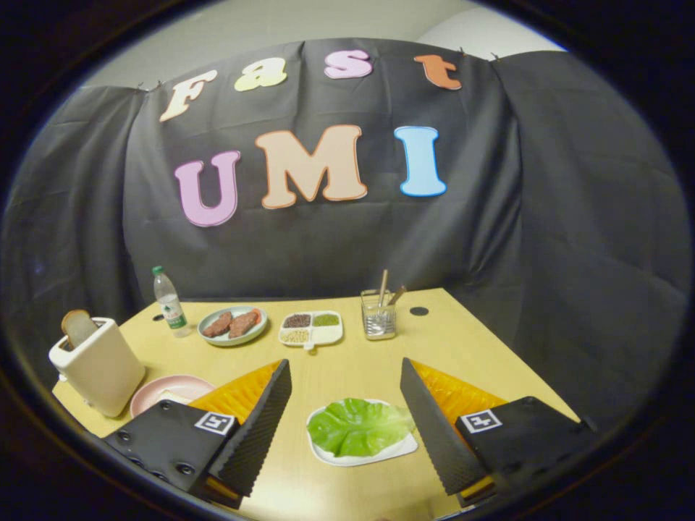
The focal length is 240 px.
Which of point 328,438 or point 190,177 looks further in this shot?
point 190,177

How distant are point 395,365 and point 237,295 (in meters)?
0.721

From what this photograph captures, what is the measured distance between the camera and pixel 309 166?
0.772 metres

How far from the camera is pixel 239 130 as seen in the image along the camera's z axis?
71.3 cm

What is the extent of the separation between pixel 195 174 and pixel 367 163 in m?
0.679

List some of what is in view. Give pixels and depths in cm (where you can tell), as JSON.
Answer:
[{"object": "table", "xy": [462, 347], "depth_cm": 47.8}, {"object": "toaster", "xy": [97, 365]}, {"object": "greens", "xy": [357, 427], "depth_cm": 27.3}]

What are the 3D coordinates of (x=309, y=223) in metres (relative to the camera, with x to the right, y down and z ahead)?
(-0.136, -0.150, 0.832)

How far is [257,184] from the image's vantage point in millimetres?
780

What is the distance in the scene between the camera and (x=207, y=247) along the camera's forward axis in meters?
0.838

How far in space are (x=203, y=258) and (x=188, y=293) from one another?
0.208 meters

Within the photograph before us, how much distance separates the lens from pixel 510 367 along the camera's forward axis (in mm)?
367

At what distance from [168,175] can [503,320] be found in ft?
5.503

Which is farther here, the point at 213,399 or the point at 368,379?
the point at 368,379

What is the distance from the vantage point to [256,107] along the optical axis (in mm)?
689

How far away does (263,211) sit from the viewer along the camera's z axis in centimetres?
81.4

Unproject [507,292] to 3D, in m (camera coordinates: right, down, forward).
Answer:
(0.712, 0.157, 0.875)

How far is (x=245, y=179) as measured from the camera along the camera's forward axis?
0.772 metres

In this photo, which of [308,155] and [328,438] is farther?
[308,155]
